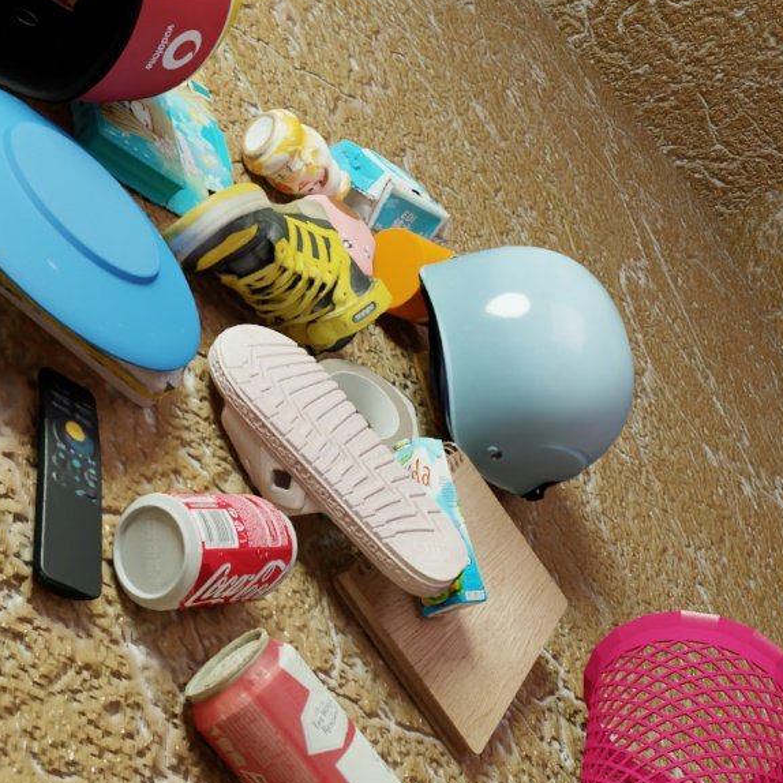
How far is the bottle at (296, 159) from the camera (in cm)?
113.9
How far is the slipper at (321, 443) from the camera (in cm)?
86.3
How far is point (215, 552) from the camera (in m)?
0.684
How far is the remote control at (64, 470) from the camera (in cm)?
68.5
